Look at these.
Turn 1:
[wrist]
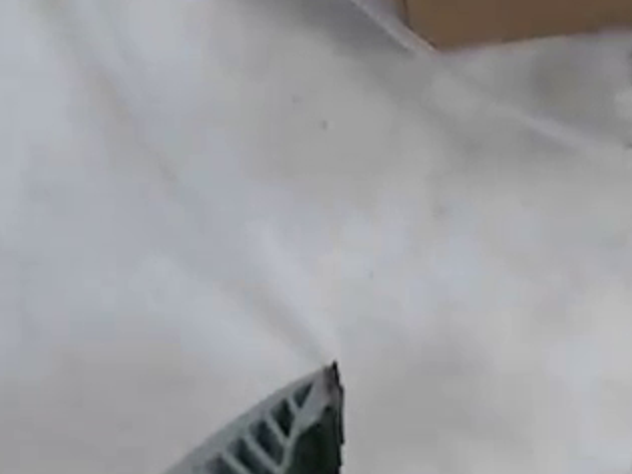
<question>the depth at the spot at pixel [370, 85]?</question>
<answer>Along the camera's viewing axis, the spot at pixel [370, 85] is 19.3 cm out.</answer>
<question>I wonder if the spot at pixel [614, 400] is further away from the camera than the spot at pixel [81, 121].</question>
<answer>no</answer>
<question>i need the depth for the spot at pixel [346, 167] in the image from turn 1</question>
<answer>The range from the camera to the spot at pixel [346, 167] in the image from turn 1 is 18.8 cm.</answer>
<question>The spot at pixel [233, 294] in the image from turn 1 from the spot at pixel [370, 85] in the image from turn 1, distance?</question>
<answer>The distance from the spot at pixel [233, 294] in the image from turn 1 to the spot at pixel [370, 85] in the image from turn 1 is 5.3 cm.</answer>
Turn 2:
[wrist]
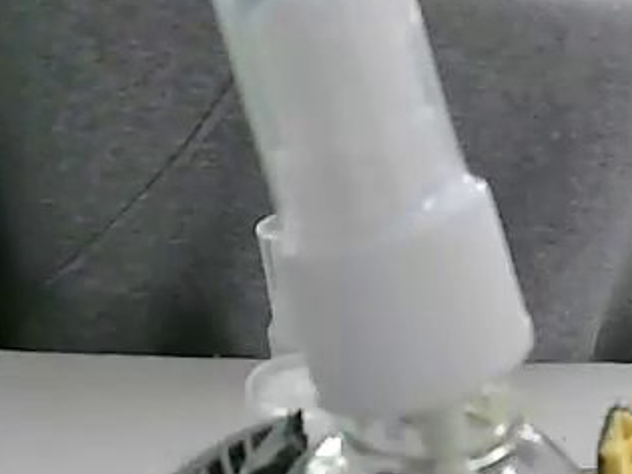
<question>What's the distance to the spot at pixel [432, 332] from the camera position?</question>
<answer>The picture puts the spot at pixel [432, 332] at a depth of 12.3 cm.</answer>
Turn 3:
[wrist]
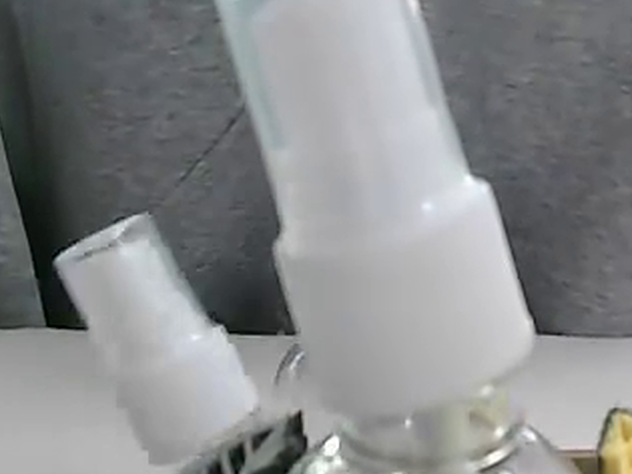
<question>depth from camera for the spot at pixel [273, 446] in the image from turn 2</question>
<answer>The depth of the spot at pixel [273, 446] in the image from turn 2 is 14.6 cm.</answer>
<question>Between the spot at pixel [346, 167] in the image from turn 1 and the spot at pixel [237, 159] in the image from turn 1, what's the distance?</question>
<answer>From the spot at pixel [346, 167] in the image from turn 1 to the spot at pixel [237, 159] in the image from turn 1 it is 2.3 cm.</answer>
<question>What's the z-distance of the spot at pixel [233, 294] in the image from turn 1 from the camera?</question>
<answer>The camera is separated from the spot at pixel [233, 294] in the image from turn 1 by 18.6 cm.</answer>
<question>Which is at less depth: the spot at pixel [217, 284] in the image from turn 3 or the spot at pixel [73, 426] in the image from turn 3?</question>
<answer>Of the spot at pixel [217, 284] in the image from turn 3 and the spot at pixel [73, 426] in the image from turn 3, the camera is closer to the spot at pixel [73, 426] in the image from turn 3.</answer>
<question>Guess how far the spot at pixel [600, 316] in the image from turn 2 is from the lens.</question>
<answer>The spot at pixel [600, 316] in the image from turn 2 sits 47.9 cm from the camera.</answer>
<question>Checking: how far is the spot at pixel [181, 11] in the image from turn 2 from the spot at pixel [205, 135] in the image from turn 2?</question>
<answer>Going straight from the spot at pixel [181, 11] in the image from turn 2 to the spot at pixel [205, 135] in the image from turn 2 covers 5.9 cm.</answer>
